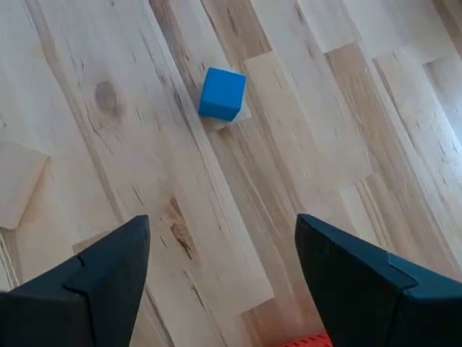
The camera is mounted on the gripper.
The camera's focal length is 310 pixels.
Operator: Using clock directions with 12 straight ahead, is the tan block at 10,185 nearer 9 o'clock or 3 o'clock for someone behind the camera facing the same way? Answer in JSON.
Robot: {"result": "9 o'clock"}
Operator: Which is nearer to bumping into the bottom border of the picture: the blue cube at 221,93 or the tan block at 10,185? Answer in JSON.
Robot: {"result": "the tan block"}
Operator: Would a robot that believes the blue cube at 221,93 is further right than the tan block at 10,185 in this view be mistaken? Answer in JSON.
Robot: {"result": "no"}
